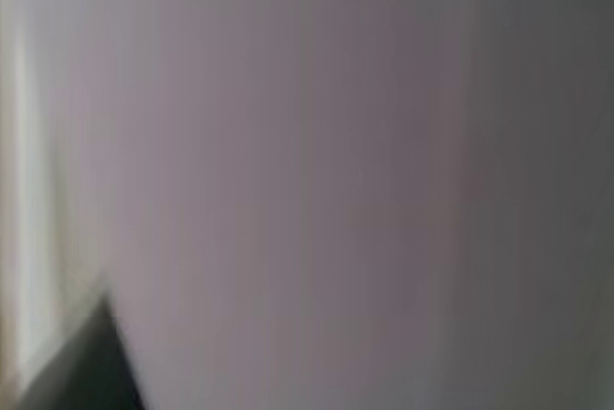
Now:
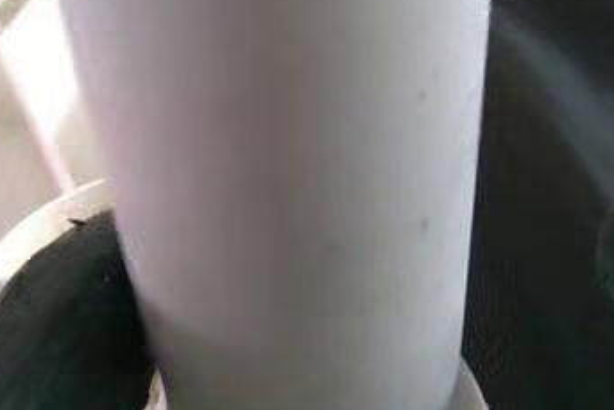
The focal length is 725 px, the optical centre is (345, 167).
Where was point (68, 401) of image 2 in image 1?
on the gripper
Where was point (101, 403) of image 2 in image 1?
on the gripper
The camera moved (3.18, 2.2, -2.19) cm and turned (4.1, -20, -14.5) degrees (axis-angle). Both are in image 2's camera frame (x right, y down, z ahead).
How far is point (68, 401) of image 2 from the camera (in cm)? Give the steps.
Same point in image 1: it moves with the camera, so can't triangulate
Depth ≈ 6.5 cm
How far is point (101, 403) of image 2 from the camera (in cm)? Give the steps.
Same point in image 1: it moves with the camera, so can't triangulate
Depth ≈ 6.9 cm
